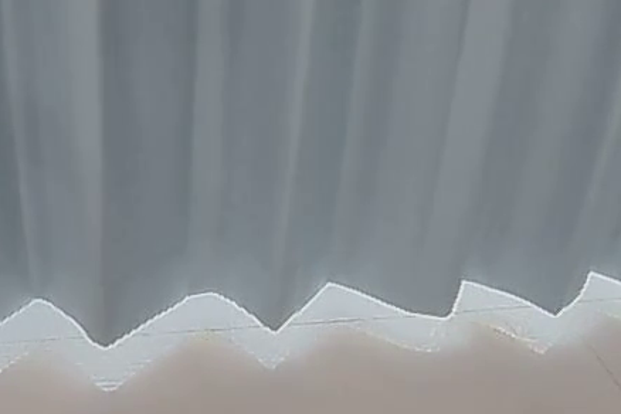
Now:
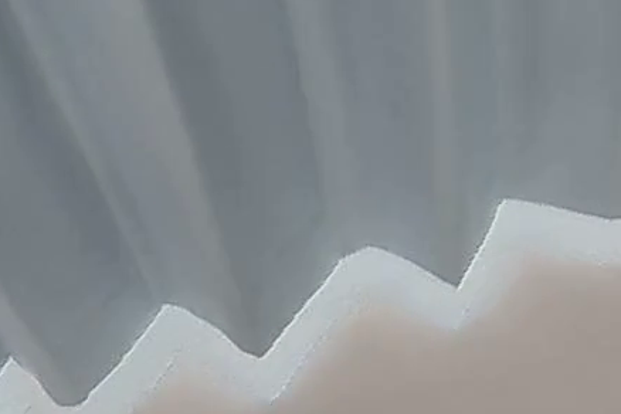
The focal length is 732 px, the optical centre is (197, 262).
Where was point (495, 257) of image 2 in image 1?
[313, 321]
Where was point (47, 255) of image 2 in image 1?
out of view
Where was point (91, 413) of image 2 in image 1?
out of view
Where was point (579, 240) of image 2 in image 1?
[383, 324]
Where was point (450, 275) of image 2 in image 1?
[272, 323]
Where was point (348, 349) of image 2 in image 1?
[178, 365]
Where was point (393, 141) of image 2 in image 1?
[251, 200]
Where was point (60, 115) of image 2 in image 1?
[10, 107]
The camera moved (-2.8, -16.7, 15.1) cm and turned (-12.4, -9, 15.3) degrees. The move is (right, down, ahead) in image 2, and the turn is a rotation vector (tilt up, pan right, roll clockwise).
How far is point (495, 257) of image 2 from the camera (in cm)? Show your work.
Match in image 1: (313, 321)
Lens distortion: too large to triangulate
Estimated depth ~ 72.3 cm
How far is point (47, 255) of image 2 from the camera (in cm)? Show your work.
Match in image 1: out of view, so can't triangulate
Estimated depth ~ 64.3 cm
